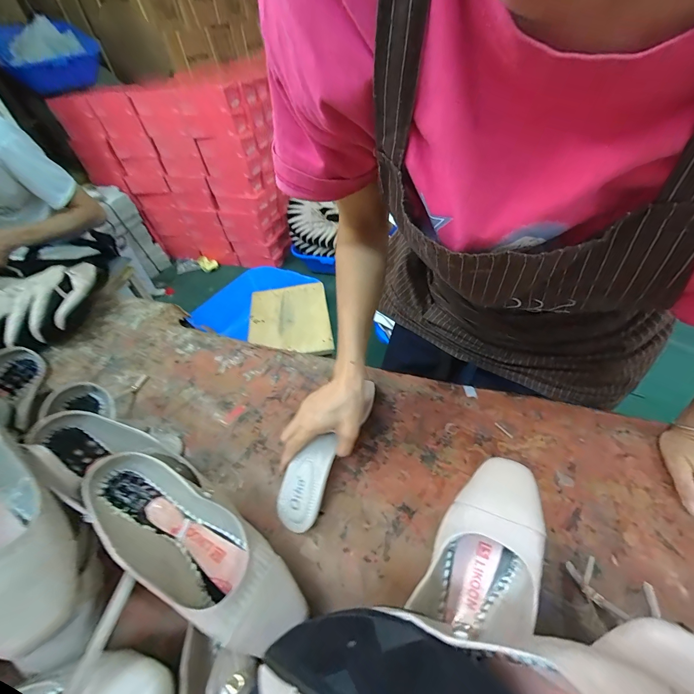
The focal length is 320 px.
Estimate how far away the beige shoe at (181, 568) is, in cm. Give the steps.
Opposite edges: (88, 468), (291, 628)
Actual span across the view ~ 25.4 cm
Span in the image = sqrt((291 - 88)**2 + (628 - 468)**2) = 258 px
Distance = focal length * actual span / span in the image = 320 * 25.4 / 258 = 31.5 cm
